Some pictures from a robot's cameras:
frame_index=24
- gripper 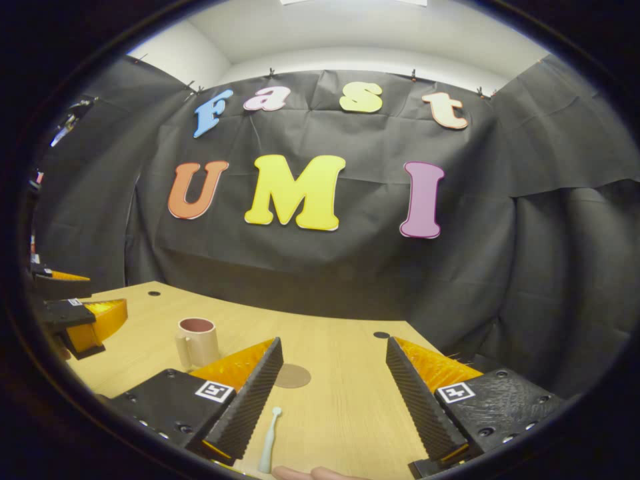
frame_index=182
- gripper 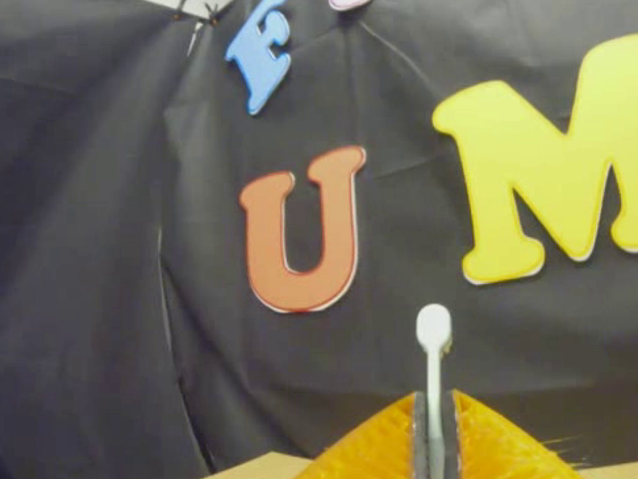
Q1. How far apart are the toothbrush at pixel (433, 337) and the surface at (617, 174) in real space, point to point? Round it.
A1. 0.44 m

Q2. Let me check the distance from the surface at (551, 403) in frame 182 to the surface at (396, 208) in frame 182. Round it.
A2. Roughly 0.41 m.

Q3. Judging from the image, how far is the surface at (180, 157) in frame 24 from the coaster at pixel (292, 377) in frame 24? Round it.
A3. Estimated: 1.23 m.

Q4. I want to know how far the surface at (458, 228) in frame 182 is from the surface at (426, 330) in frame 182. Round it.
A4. ~0.47 m

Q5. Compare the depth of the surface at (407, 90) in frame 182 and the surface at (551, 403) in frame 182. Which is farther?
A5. The surface at (407, 90) in frame 182, it's more distant.

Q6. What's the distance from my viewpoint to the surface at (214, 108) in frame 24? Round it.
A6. Depth: 0.90 m.

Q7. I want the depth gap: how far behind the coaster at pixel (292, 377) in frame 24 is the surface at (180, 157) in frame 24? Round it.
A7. 0.56 m farther.

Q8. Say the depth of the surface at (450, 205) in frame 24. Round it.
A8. The surface at (450, 205) in frame 24 sits about 0.65 m away.

